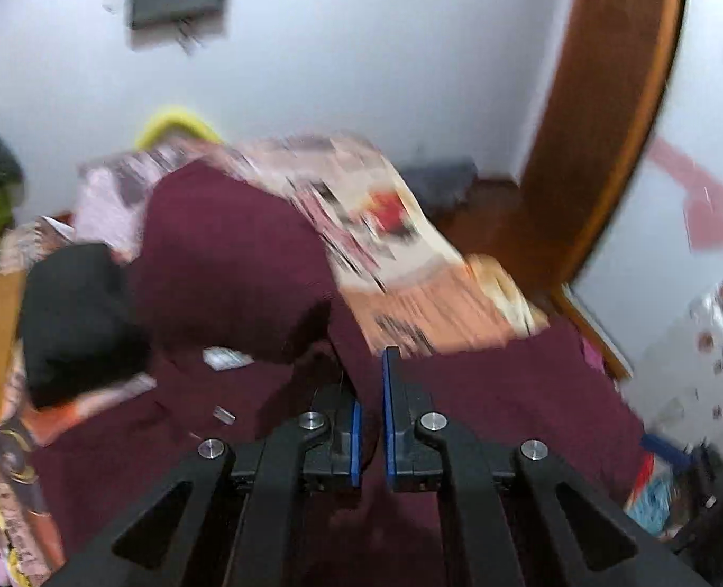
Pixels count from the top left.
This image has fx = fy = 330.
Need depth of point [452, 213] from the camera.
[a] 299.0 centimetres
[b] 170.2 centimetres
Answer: b
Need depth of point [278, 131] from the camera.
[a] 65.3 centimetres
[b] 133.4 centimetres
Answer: b
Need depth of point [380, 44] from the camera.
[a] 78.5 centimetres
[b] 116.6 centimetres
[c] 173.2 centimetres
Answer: b
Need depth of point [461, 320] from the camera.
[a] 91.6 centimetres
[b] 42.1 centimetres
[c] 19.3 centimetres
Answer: b
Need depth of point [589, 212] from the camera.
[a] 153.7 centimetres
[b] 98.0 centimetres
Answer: a
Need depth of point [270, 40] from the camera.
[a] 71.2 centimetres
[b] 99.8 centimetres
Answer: b
